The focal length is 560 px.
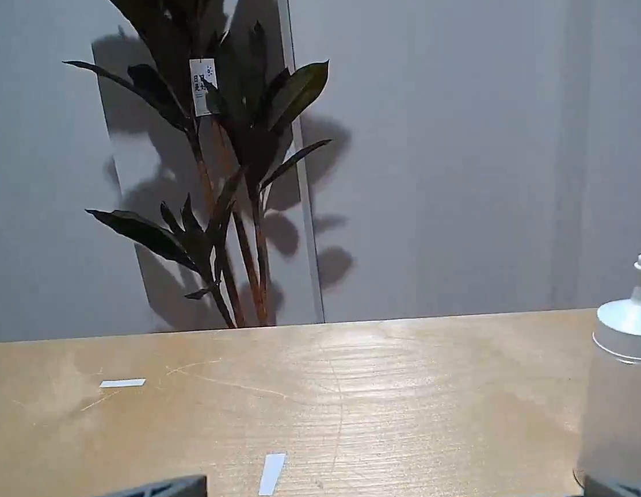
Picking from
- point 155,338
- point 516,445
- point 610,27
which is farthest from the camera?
point 610,27

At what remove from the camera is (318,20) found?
64.70 inches

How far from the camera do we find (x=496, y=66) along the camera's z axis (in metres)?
1.637

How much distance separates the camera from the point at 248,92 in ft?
4.753

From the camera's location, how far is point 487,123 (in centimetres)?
169.1

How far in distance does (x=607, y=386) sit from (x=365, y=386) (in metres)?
0.231

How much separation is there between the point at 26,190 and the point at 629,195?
183.9 centimetres

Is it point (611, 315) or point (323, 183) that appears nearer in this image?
point (611, 315)

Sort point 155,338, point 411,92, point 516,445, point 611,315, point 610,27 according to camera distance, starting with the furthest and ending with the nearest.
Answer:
point 411,92
point 610,27
point 155,338
point 516,445
point 611,315

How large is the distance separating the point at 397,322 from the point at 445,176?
1236 mm

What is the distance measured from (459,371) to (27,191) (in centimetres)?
172.3

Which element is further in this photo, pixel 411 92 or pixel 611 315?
pixel 411 92

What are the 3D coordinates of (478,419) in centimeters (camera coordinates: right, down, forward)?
(12.2, 13.3, 42.0)

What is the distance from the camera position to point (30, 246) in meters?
1.885

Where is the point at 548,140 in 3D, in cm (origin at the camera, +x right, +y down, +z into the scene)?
(69.4, -34.9, 168.8)

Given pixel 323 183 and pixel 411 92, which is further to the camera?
pixel 323 183

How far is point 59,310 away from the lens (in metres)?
1.953

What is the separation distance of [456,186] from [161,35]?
3.098ft

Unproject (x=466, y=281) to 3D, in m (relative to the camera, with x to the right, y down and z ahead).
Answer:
(0.486, 0.100, 1.857)

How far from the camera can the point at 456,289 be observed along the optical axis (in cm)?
186.8

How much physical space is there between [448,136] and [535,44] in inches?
14.39

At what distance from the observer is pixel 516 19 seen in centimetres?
159.1

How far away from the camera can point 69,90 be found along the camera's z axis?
171.7 cm
